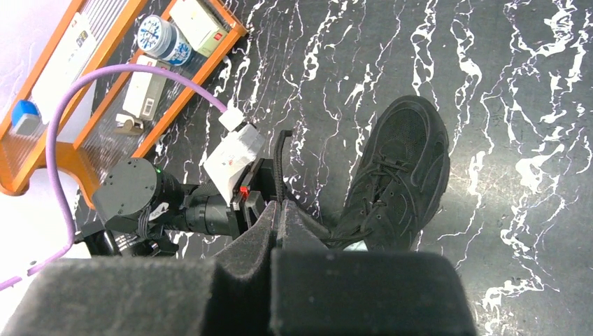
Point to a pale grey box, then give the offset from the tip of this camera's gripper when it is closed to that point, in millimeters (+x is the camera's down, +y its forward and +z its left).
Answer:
(143,94), offset (-160, 416, 281)

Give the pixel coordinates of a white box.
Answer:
(197, 19)

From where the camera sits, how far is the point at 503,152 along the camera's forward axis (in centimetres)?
34.9

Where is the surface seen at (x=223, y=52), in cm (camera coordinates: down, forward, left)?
(-20.4, 52.1, 12.7)

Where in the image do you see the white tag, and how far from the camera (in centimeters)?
(233,155), 28.3 centimeters

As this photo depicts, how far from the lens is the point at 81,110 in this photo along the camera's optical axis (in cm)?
72.3

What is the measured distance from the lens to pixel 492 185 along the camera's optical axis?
0.351 metres

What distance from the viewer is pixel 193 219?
0.335 m

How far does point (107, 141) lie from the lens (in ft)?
2.168

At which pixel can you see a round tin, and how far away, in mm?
(159, 38), 499 mm

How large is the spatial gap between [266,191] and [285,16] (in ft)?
1.026

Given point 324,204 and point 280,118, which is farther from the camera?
point 280,118

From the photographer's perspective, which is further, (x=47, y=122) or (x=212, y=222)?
(x=47, y=122)

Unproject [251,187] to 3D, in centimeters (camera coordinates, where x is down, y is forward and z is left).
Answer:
(1.7, 31.3, 4.7)

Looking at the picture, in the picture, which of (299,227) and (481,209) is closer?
(299,227)

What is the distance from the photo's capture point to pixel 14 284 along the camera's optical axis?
0.297m

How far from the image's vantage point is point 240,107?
0.523 metres

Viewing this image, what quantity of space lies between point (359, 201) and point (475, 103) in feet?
0.624

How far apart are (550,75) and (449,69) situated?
10.3 centimetres

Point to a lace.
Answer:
[280, 161]

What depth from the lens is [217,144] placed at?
0.540m

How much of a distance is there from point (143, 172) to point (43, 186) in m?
0.619
